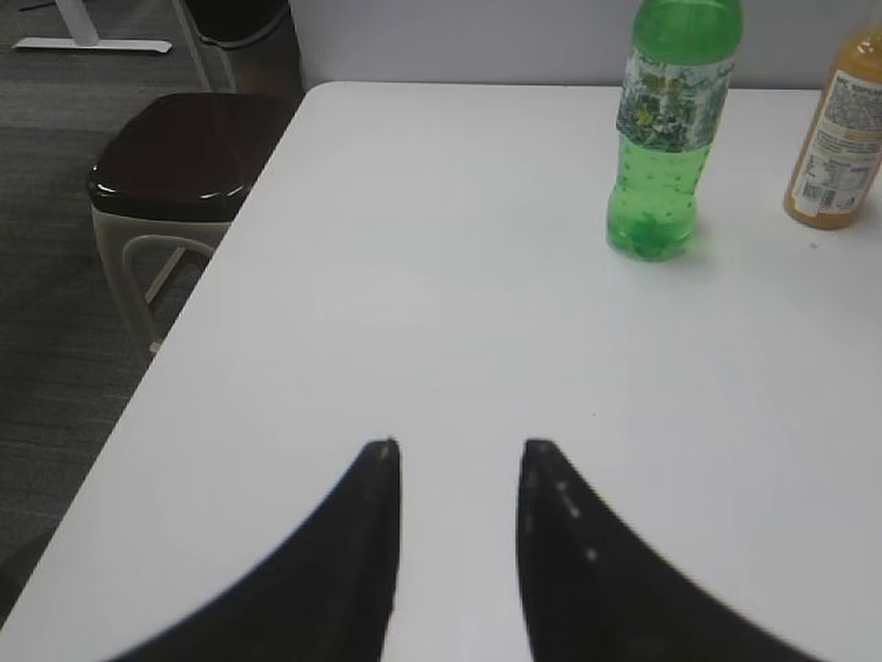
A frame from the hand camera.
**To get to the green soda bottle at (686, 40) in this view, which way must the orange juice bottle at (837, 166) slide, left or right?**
Left.

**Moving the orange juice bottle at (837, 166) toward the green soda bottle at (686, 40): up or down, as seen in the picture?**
Up.

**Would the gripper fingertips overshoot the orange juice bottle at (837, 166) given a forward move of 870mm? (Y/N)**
Y.

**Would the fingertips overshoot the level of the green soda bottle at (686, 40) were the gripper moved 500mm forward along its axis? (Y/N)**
Y.

